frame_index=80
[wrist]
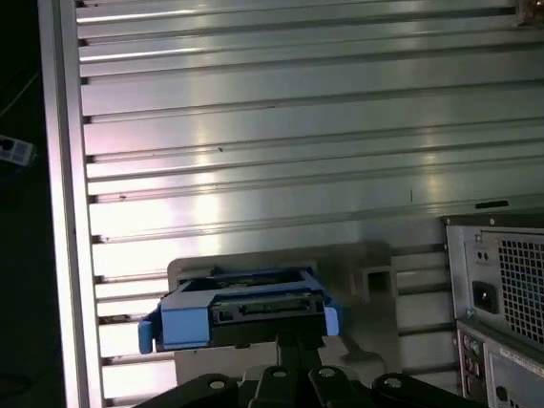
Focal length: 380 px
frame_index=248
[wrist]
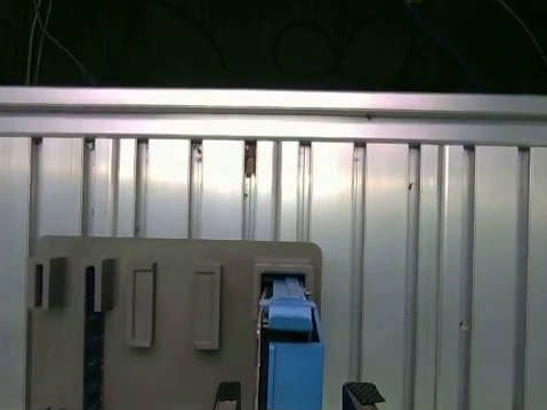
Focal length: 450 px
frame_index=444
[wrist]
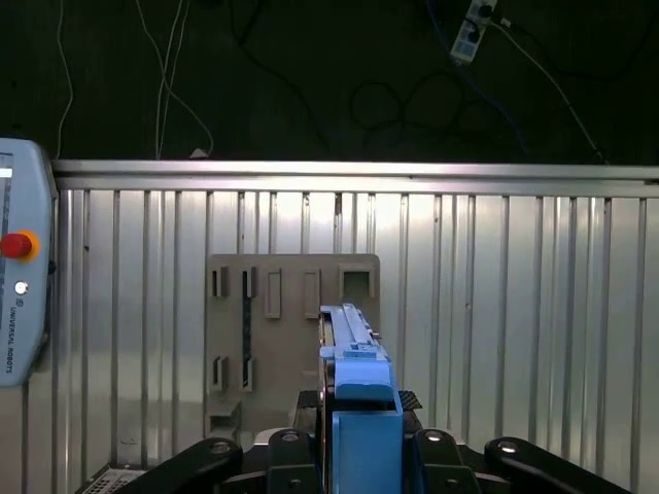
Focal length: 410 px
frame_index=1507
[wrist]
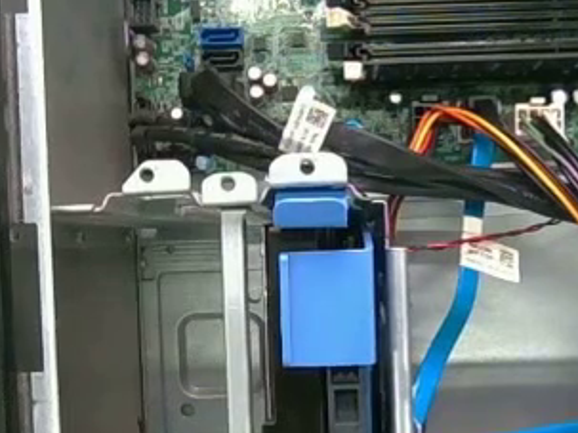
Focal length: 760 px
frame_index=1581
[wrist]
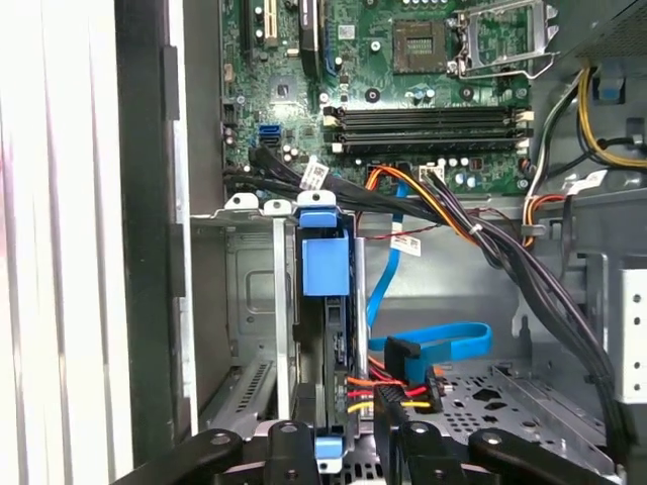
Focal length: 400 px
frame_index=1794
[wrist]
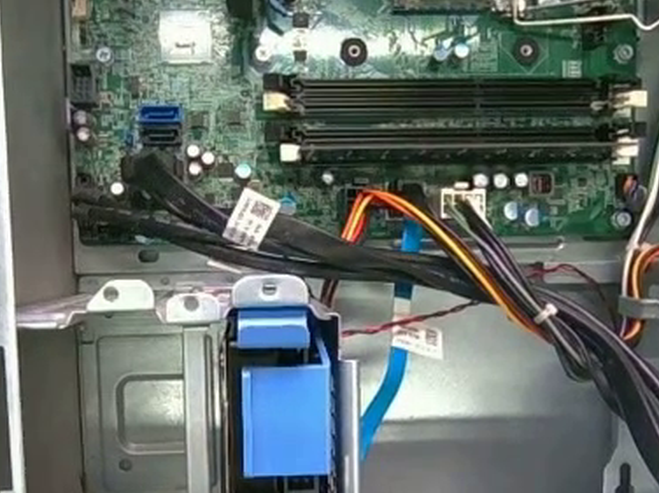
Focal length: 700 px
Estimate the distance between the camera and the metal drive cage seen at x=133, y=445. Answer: Along the camera's viewing axis, the metal drive cage seen at x=133, y=445 is 305 mm out.
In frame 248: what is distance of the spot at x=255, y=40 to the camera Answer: The depth at the spot at x=255, y=40 is 1172 mm.
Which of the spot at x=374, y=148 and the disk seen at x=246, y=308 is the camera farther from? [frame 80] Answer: In terms of distance to the camera, between the spot at x=374, y=148 and the disk seen at x=246, y=308 the larger belongs to the spot at x=374, y=148.
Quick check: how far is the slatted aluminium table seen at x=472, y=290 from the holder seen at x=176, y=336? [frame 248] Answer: The estimated distance from the holder seen at x=176, y=336 to the slatted aluminium table seen at x=472, y=290 is 217 mm.
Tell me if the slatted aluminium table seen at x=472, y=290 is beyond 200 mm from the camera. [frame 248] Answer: Yes
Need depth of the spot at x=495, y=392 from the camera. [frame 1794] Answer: The camera is separated from the spot at x=495, y=392 by 332 mm.
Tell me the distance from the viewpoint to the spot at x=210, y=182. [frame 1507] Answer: Along the camera's viewing axis, the spot at x=210, y=182 is 172 mm out.
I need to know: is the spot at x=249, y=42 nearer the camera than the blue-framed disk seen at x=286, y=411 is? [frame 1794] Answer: No
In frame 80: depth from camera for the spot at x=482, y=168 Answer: From the lens, the spot at x=482, y=168 is about 383 mm away.
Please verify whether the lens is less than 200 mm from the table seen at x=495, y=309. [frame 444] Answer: No
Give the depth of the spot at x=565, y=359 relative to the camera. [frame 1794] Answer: The spot at x=565, y=359 sits 261 mm from the camera.
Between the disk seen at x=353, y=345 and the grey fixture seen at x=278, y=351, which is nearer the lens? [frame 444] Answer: For the grey fixture seen at x=278, y=351 versus the disk seen at x=353, y=345, closer to the camera is the disk.
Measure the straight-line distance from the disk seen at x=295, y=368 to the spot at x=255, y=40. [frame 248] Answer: The disk seen at x=295, y=368 and the spot at x=255, y=40 sit about 1115 mm from each other.
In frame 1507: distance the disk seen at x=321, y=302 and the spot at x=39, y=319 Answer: The disk seen at x=321, y=302 and the spot at x=39, y=319 sit about 61 mm from each other.
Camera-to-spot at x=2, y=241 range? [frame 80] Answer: Looking through the camera, the spot at x=2, y=241 is about 1167 mm away.
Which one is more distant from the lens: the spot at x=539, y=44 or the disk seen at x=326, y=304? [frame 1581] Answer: Between the spot at x=539, y=44 and the disk seen at x=326, y=304, the one lying at greater depth is the spot at x=539, y=44.
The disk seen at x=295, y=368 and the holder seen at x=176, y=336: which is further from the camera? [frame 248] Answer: From the camera's viewpoint, the farther of the disk seen at x=295, y=368 and the holder seen at x=176, y=336 is the holder.
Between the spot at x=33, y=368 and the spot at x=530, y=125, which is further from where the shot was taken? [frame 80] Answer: Of the spot at x=530, y=125 and the spot at x=33, y=368, the more remote from the camera is the spot at x=33, y=368.
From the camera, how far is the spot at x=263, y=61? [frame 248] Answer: The depth of the spot at x=263, y=61 is 1166 mm.
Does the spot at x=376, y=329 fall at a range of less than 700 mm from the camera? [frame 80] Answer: Yes
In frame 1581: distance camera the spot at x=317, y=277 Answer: From the lens, the spot at x=317, y=277 is about 184 mm away.
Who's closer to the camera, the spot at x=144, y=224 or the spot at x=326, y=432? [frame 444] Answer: When the spot at x=144, y=224 and the spot at x=326, y=432 are compared by distance to the camera, the closer is the spot at x=326, y=432.
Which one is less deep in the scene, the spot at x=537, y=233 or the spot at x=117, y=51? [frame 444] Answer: Of the spot at x=537, y=233 and the spot at x=117, y=51, the lower depth value goes to the spot at x=537, y=233.
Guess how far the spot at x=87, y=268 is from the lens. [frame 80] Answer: The spot at x=87, y=268 sits 372 mm from the camera.
